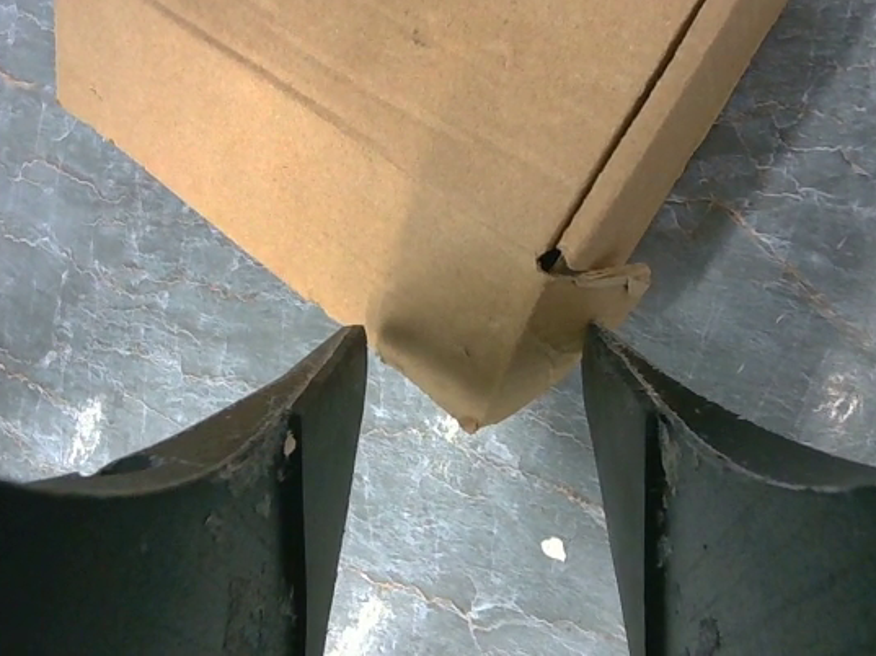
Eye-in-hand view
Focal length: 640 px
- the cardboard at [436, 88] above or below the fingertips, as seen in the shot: Above.
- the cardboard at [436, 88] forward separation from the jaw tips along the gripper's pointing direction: 0.032 meters.
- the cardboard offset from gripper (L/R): 0.007 meters to the left.
